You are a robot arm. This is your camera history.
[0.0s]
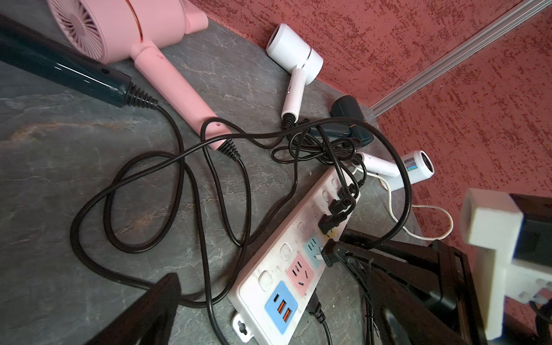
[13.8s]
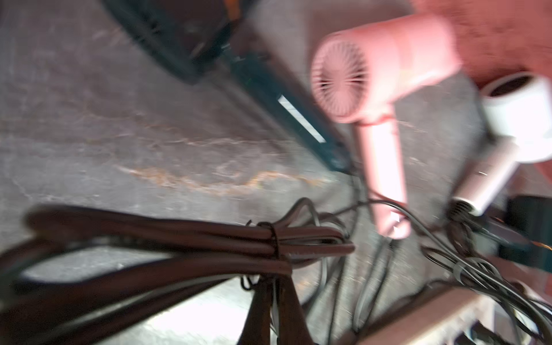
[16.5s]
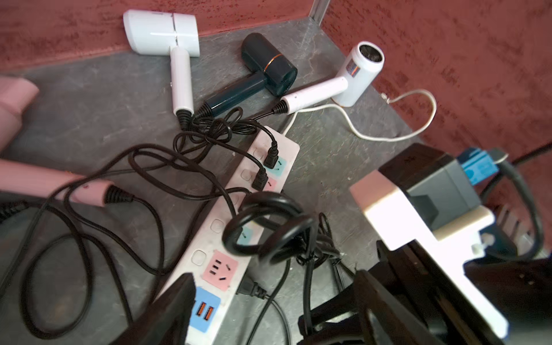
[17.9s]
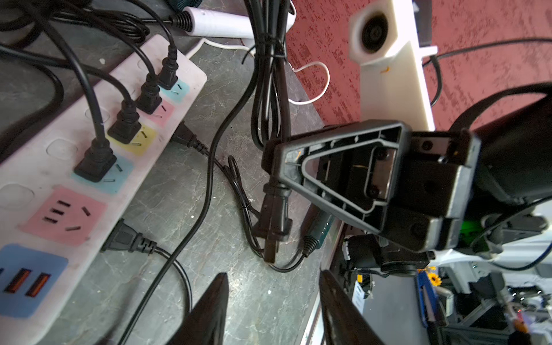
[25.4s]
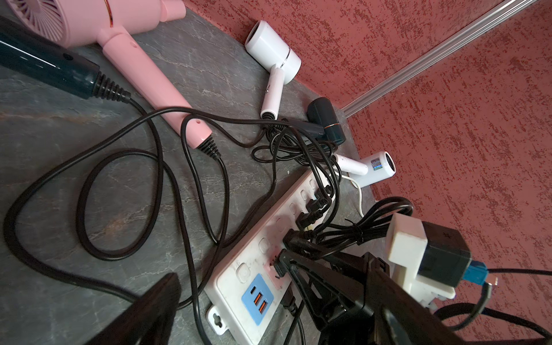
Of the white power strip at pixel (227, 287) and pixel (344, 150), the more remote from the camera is pixel (344, 150).
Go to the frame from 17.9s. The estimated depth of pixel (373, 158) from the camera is 0.119 metres.
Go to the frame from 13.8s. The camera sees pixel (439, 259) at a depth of 0.294 metres.
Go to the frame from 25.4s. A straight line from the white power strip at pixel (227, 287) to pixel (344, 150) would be 0.565 metres long.
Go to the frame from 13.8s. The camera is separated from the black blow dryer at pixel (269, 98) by 0.145 metres.
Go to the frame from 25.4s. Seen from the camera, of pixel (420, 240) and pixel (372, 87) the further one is pixel (372, 87).
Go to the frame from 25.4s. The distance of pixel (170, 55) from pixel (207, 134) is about 0.140 metres.
